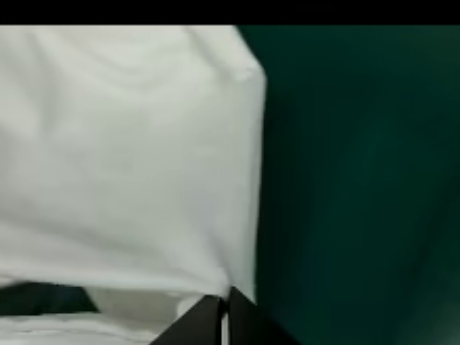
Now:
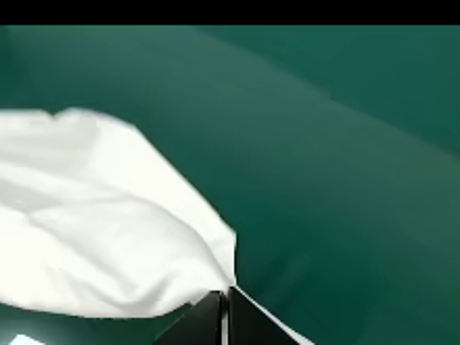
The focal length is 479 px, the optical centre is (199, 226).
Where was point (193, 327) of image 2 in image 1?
on the gripper
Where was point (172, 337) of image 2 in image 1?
on the gripper
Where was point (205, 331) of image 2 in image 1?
on the gripper
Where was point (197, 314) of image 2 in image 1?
on the gripper
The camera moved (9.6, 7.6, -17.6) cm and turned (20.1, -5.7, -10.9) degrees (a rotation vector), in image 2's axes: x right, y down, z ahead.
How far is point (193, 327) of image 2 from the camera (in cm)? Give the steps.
Match in image 1: it moves with the camera, so can't triangulate
Depth ≈ 13.0 cm
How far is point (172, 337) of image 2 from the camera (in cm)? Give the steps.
Match in image 1: it moves with the camera, so can't triangulate
Depth ≈ 12.4 cm
